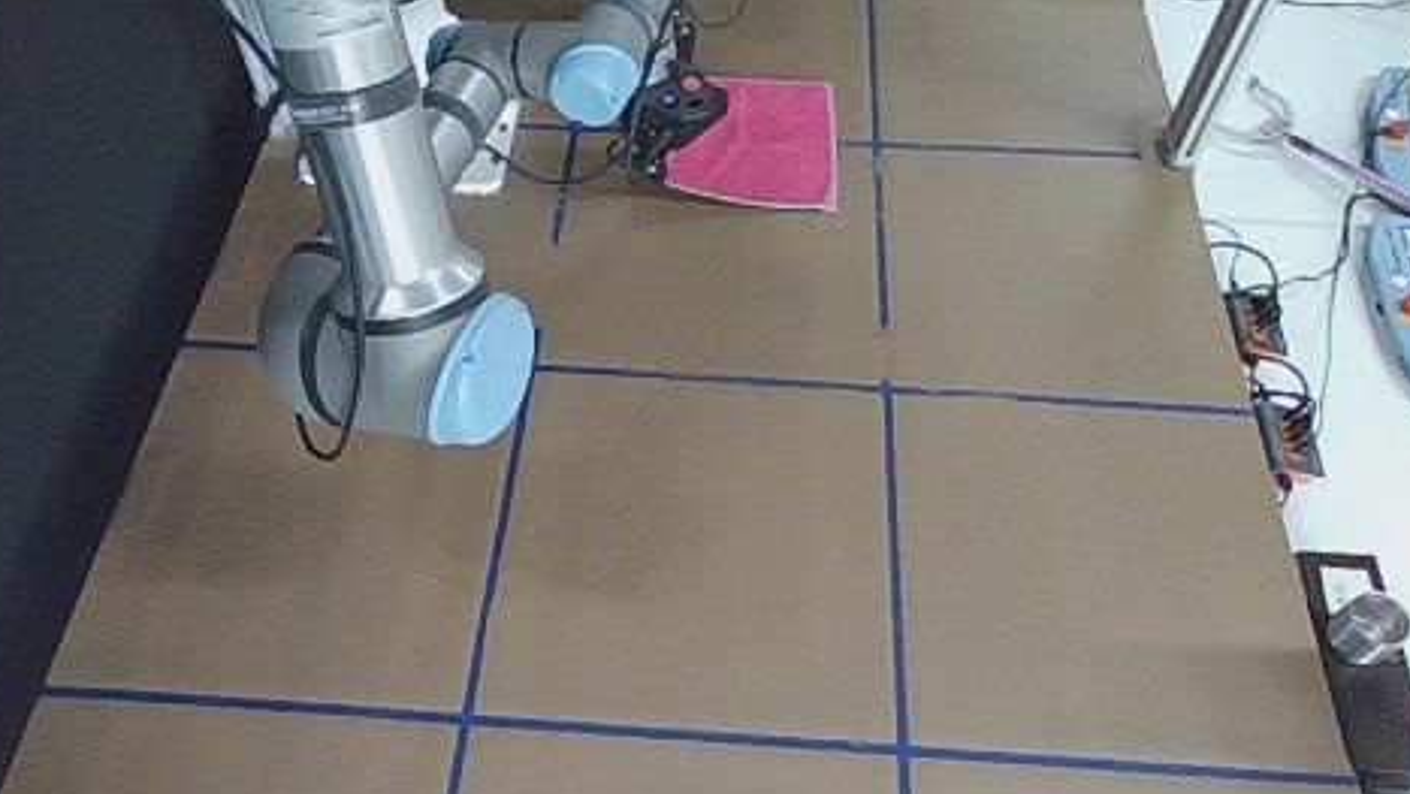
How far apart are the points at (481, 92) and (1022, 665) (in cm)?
74.9
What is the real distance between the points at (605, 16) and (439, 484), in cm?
49.7
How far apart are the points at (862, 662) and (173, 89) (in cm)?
107.8
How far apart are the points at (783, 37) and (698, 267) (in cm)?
45.4
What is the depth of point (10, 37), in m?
1.029
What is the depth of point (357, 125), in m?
0.718
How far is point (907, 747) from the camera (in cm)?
100.5
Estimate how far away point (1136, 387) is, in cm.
123.5
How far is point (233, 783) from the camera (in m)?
0.985
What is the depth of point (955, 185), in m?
1.428
